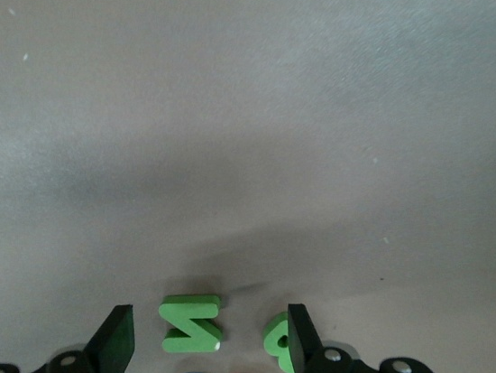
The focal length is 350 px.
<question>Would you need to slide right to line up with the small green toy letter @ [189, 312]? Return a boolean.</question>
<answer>false</answer>
